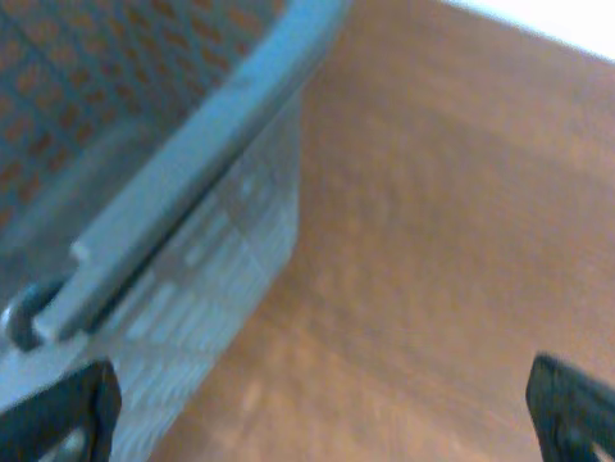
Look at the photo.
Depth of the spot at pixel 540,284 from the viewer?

Maybe 36.5 centimeters.

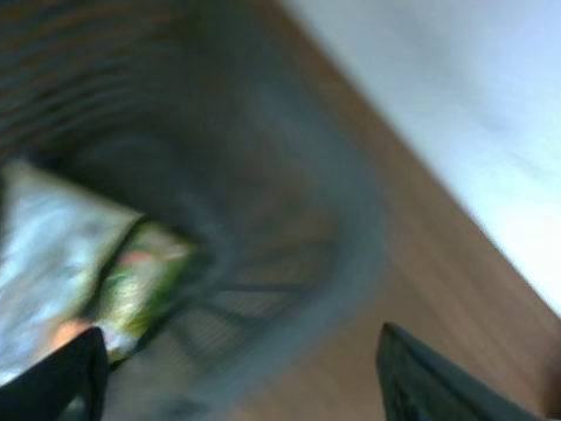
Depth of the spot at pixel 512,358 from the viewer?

Maybe 56.3 centimeters.

